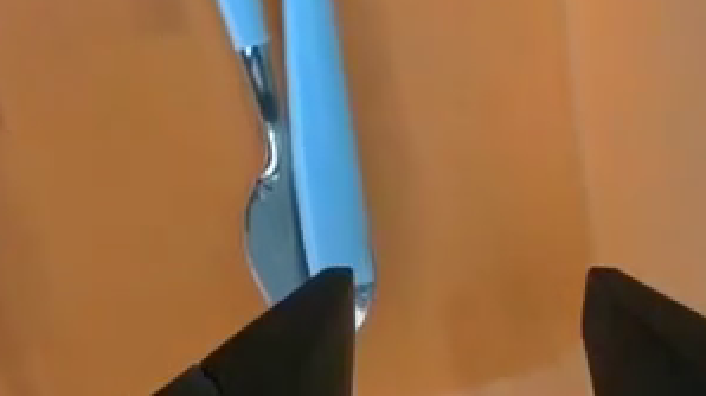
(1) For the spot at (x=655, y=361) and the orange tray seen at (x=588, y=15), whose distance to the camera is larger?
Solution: The orange tray seen at (x=588, y=15) sits farther back.
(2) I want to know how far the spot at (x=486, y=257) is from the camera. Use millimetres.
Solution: Around 201 millimetres.
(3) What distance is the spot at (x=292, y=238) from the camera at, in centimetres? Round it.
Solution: Around 19 centimetres.
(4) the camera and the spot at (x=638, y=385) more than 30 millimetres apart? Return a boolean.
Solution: true
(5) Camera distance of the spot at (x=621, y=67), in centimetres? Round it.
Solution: 20 centimetres or so.
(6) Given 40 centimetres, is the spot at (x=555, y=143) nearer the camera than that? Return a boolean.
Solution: true
